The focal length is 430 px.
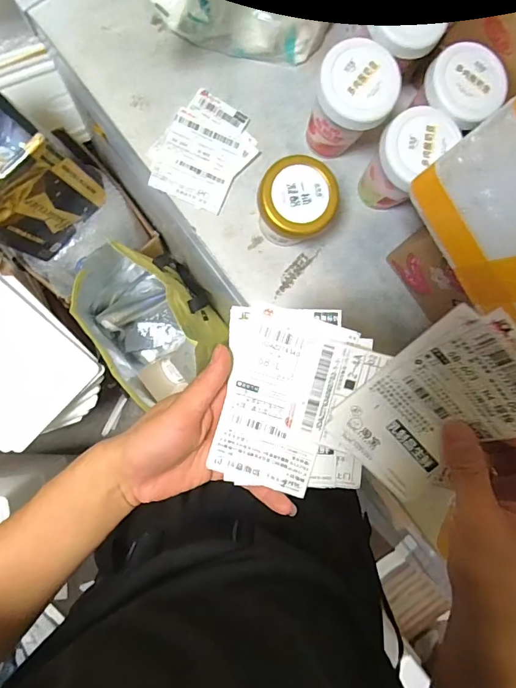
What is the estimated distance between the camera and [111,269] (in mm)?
848

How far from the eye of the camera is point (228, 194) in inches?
22.60

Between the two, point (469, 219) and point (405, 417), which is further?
point (469, 219)

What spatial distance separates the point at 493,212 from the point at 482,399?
161mm

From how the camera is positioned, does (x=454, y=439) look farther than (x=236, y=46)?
No

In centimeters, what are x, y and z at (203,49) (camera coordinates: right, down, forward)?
(-7.3, -39.6, 58.0)

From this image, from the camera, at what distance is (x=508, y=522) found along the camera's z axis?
0.814 feet

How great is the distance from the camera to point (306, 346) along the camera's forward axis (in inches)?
12.28

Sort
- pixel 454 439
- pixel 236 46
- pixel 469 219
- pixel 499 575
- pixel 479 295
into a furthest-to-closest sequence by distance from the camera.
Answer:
pixel 236 46, pixel 479 295, pixel 469 219, pixel 454 439, pixel 499 575

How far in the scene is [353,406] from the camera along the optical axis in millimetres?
300

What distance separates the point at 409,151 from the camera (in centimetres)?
47.2

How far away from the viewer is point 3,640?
301 millimetres

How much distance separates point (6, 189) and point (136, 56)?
0.264 metres

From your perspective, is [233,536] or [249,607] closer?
[249,607]

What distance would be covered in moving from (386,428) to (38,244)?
0.738 meters

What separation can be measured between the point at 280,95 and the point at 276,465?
50.3 centimetres

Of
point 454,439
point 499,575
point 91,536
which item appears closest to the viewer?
point 499,575

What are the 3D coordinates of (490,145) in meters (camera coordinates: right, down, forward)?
(0.164, -0.140, 0.304)

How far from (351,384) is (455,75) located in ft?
1.323

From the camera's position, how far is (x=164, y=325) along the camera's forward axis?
3.213ft

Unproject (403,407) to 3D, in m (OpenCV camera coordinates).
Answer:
(0.098, 0.043, 0.291)

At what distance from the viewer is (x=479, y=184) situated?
1.090 ft

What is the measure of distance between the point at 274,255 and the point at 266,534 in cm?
36.3
